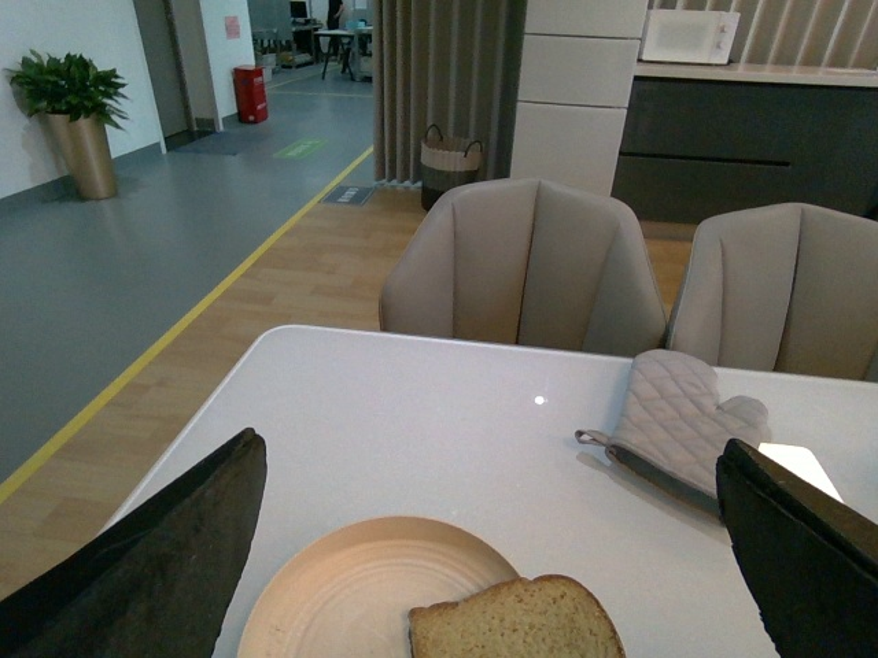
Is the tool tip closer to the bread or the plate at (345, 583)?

bread

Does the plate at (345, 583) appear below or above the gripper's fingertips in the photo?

below

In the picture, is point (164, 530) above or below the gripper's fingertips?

below

